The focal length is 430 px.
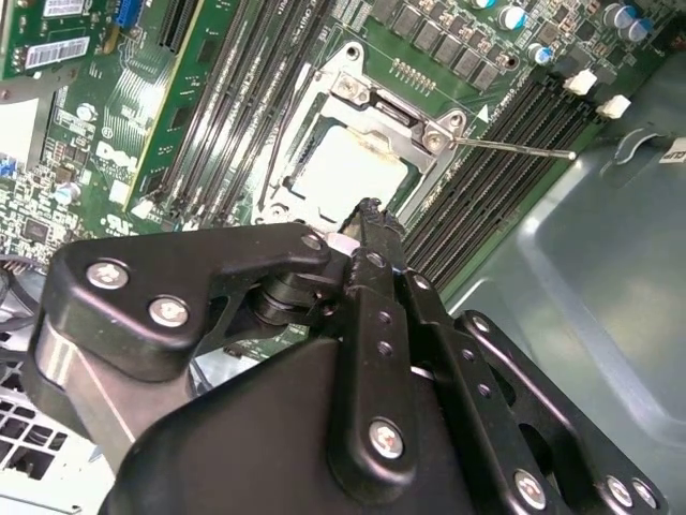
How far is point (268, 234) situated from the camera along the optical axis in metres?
0.105

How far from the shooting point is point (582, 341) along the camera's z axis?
0.163 metres

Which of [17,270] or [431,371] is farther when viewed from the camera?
[17,270]

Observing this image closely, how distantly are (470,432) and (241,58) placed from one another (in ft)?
0.554

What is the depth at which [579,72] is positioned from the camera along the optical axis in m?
0.171

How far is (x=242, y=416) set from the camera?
62 mm

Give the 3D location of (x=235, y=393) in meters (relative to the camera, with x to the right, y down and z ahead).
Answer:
(-0.016, 0.021, 0.065)

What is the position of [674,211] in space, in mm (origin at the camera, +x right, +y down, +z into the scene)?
(123, -16, 155)

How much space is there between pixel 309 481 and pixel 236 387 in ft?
0.059

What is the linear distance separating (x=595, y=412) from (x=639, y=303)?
4.2 centimetres

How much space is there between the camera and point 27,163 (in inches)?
7.91

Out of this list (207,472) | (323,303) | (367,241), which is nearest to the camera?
(207,472)

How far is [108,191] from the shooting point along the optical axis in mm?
215

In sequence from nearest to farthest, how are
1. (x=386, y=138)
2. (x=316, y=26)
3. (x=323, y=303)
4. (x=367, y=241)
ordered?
1. (x=323, y=303)
2. (x=367, y=241)
3. (x=316, y=26)
4. (x=386, y=138)

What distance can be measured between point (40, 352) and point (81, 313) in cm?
1.6

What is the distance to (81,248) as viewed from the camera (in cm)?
7.0

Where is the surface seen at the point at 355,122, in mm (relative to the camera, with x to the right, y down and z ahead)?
(6, -59, 190)

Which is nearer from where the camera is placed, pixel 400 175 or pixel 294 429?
pixel 294 429

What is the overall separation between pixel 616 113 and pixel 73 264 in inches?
7.95

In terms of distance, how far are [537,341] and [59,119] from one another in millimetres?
238

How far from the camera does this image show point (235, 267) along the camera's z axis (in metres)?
0.088

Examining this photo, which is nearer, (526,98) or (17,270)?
(526,98)

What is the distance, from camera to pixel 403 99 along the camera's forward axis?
0.191 m
